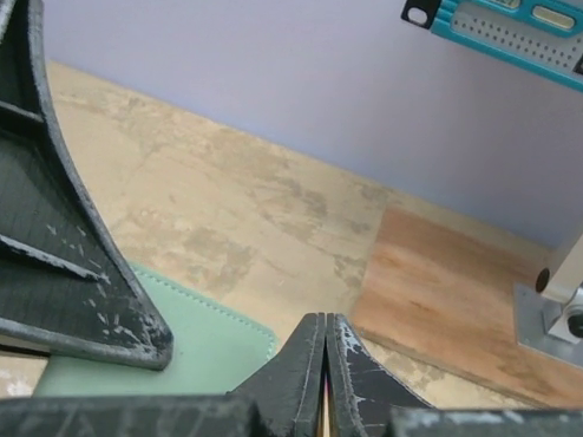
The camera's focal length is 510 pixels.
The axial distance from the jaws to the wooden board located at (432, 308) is 22.9 cm.
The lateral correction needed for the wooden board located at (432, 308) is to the right.
